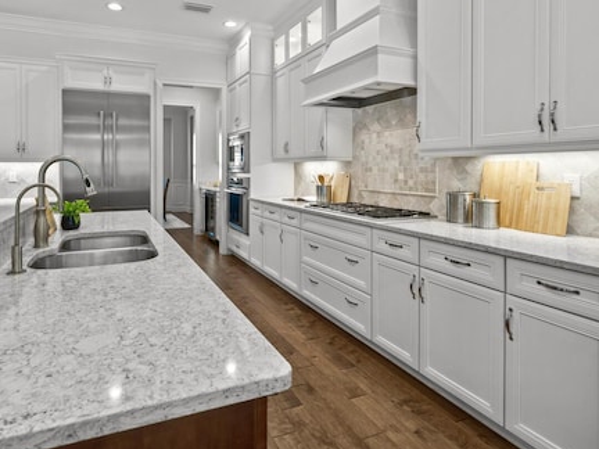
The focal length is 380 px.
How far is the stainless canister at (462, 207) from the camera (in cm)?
232.4
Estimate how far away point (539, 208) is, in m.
1.95
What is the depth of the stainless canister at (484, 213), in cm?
210.2
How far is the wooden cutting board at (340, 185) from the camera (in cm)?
375.6
